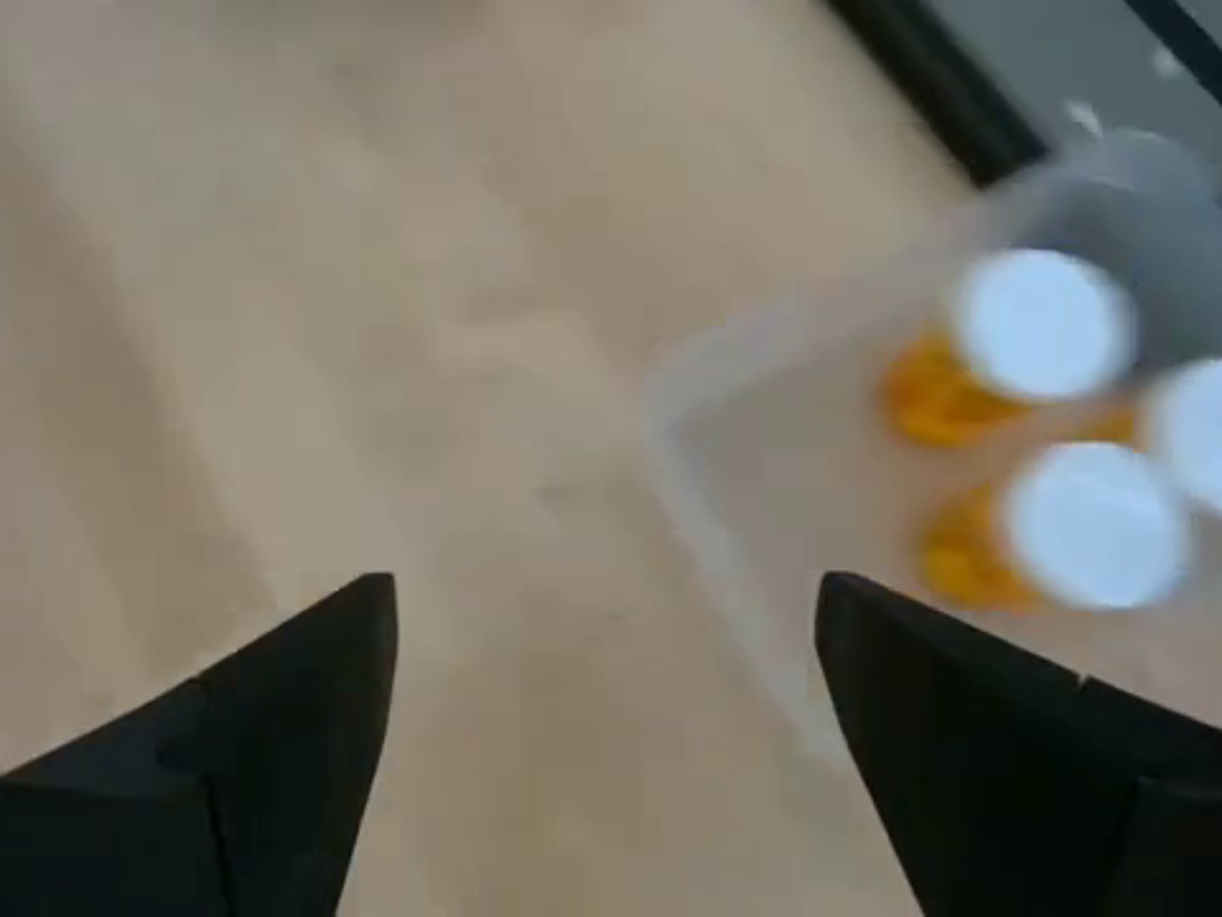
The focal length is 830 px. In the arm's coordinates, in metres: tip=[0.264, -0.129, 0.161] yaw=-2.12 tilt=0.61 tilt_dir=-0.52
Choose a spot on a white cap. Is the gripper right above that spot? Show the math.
White cap: pixel (1095, 520)
Spot straight below the gripper: (567, 647)
Offset right in the image ≈ 0.136 m
Offset up in the image ≈ 0.031 m
Image right, in the arm's axes = (cos(yaw), sin(yaw)) = (cos(-2.12), sin(-2.12)) = (-0.522, -0.853)
Image up, in the arm's axes = (-sin(yaw), cos(yaw)) = (0.853, -0.522)
Move = offset right × image right + offset up × image up = 0.136 × (-0.522, -0.853) + 0.031 × (0.853, -0.522) = (-0.045, -0.132) m
Goal = tip + move = (0.264, -0.129) + (-0.045, -0.132) = (0.219, -0.261) m
Distance to move = √((-0.045)² + (-0.132)²) = 0.139 m
Lined up (within 0.02 m)? 0.139 ≥ 0.02, so no
